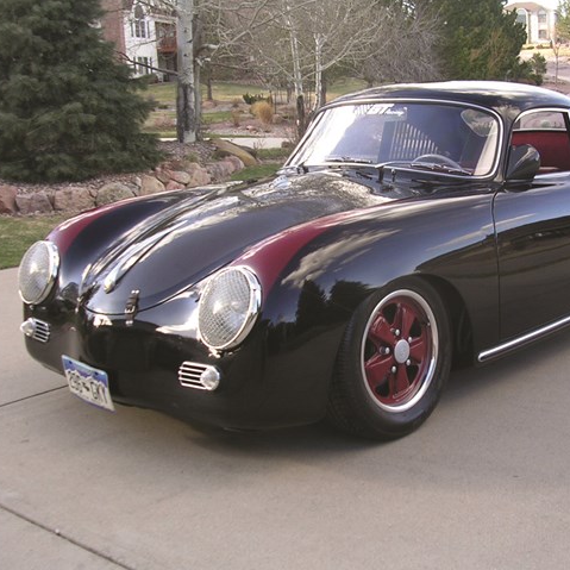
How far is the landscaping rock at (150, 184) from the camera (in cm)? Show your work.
Endpoints: (139, 185), (164, 185)
Real size ≈ 32.1 cm
Apparent size = 164 − 139 = 25 px
Focal length ≈ 840 px
Depth = focal length × real size / apparent size = 840 × 32.1 / 25 = 1078.6 cm
